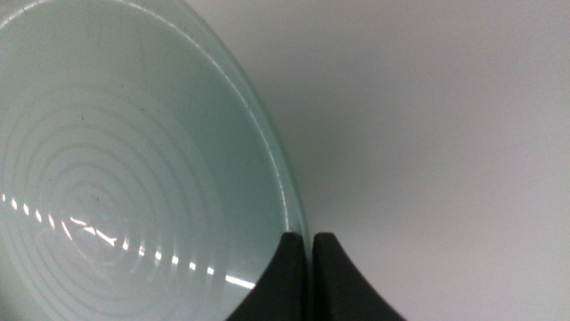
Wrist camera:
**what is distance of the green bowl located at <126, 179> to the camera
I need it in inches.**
Its depth is about 5.5 in.

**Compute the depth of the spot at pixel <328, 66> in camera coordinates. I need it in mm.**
Around 230 mm.

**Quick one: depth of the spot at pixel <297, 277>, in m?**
The camera is 0.091 m from the spot at pixel <297, 277>.

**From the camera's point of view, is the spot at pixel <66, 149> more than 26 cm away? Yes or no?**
No

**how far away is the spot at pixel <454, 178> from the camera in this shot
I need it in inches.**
The camera is 8.1 in from the spot at pixel <454, 178>.

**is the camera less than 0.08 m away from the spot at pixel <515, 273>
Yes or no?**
No

